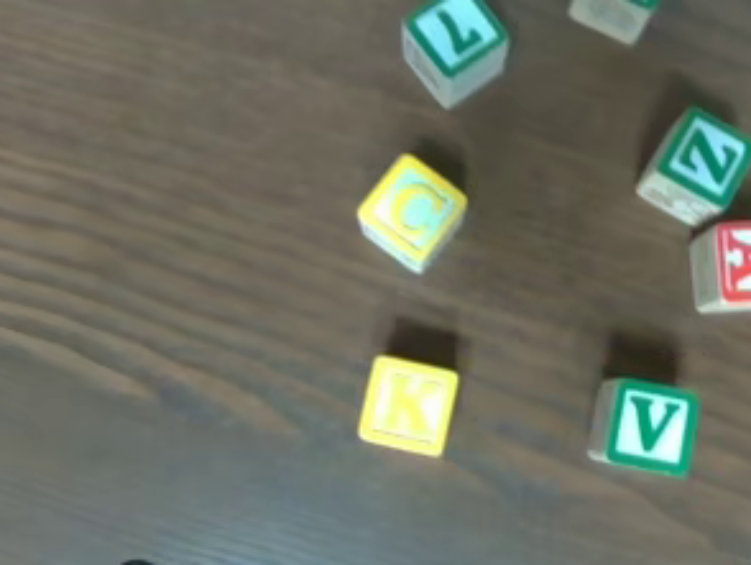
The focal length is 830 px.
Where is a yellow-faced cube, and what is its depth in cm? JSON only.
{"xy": [412, 394], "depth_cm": 29.3}
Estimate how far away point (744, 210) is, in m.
0.336
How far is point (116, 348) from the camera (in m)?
0.322
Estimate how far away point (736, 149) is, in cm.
30.7
